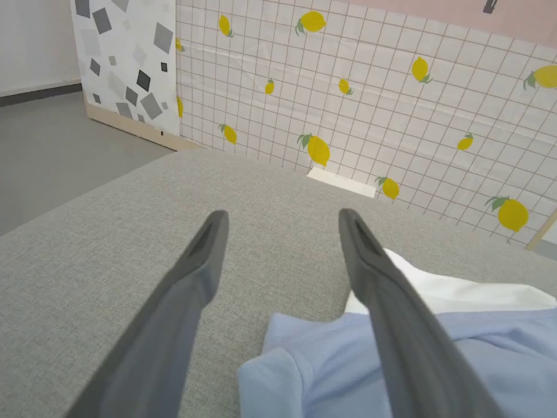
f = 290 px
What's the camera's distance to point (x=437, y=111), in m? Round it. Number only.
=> 0.76
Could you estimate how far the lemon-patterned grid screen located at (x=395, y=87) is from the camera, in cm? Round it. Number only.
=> 77
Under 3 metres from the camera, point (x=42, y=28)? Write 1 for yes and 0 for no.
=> 1
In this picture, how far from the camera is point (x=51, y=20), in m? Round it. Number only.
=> 1.33
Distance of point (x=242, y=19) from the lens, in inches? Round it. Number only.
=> 33
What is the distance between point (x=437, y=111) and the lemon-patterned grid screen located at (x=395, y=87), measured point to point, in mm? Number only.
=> 129
